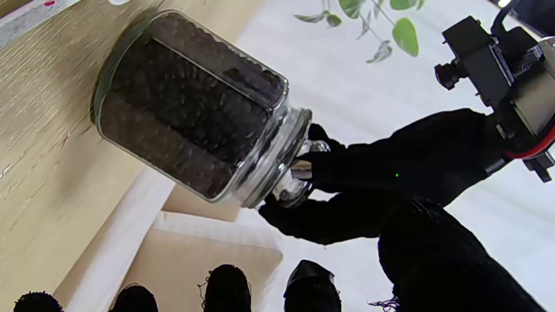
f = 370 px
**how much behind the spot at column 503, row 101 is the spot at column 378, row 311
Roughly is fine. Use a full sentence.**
The front-to-back separation from the spot at column 503, row 101 back to the spot at column 378, row 311 is 38 cm.

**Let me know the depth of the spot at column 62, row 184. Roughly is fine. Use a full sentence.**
From the lens, the spot at column 62, row 184 is about 29 cm away.

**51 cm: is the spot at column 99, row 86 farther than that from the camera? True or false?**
False.

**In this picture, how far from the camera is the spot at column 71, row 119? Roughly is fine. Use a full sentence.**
Along the camera's viewing axis, the spot at column 71, row 119 is 24 cm out.

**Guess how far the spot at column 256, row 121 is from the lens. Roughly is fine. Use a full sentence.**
The distance from the camera to the spot at column 256, row 121 is 26 cm.

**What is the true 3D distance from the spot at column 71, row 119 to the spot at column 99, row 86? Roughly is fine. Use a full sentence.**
The spot at column 99, row 86 lies at a distance from the spot at column 71, row 119 of about 3 cm.

